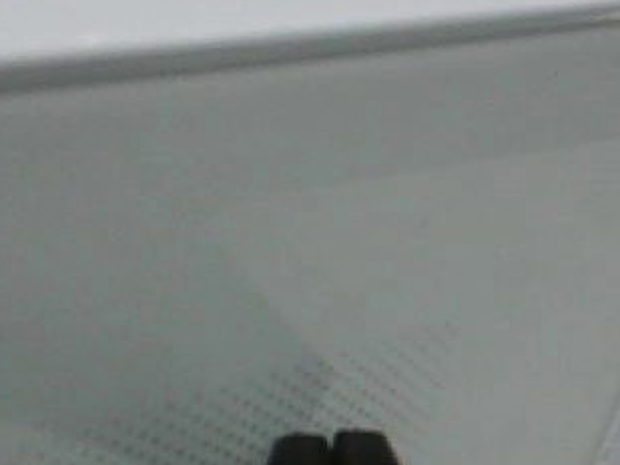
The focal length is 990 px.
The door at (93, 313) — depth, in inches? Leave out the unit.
3.7
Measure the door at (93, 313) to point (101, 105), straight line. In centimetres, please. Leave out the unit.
2.2
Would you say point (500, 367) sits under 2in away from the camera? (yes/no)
no
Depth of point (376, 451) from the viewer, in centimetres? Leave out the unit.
10.9
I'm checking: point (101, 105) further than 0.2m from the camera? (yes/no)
no
